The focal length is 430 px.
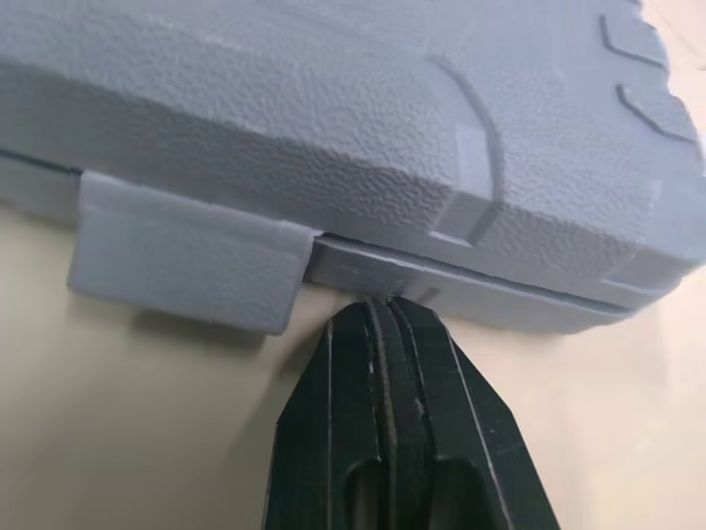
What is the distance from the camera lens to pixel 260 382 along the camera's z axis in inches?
3.41

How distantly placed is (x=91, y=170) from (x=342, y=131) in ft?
0.126

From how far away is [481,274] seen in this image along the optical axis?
86mm

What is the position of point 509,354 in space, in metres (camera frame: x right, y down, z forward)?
(0.038, 0.022, 0.108)

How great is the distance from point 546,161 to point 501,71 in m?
0.020

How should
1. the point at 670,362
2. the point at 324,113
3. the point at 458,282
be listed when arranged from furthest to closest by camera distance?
1. the point at 670,362
2. the point at 458,282
3. the point at 324,113

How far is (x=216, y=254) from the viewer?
0.231 ft

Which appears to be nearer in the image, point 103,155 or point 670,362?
point 103,155

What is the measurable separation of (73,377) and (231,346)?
29mm

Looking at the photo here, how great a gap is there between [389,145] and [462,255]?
28 mm

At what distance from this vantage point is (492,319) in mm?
106

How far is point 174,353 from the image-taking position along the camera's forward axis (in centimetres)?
8.4

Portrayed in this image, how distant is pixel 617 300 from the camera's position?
0.091 m

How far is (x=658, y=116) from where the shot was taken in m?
0.090

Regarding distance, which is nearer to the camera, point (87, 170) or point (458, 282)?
point (87, 170)

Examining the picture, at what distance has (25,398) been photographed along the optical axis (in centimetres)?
7.7

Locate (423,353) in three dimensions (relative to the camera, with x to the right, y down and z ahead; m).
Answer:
(0.010, 0.014, 0.067)

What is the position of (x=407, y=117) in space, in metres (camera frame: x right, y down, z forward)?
(0.008, -0.022, 0.064)

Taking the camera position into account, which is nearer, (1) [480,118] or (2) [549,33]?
(1) [480,118]

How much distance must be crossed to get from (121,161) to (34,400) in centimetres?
4.8

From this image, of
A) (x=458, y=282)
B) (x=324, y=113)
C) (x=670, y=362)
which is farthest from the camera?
(x=670, y=362)

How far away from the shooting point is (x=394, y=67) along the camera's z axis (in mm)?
67
